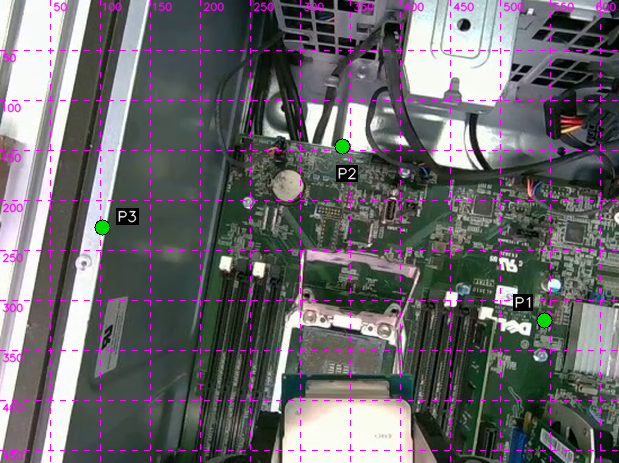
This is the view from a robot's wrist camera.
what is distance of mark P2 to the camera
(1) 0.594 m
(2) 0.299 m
2
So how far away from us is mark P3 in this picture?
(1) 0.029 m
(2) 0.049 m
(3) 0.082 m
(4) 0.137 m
4
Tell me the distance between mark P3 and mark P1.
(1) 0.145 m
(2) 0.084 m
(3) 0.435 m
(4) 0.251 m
4
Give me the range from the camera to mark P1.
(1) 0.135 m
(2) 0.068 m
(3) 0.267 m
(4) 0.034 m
3
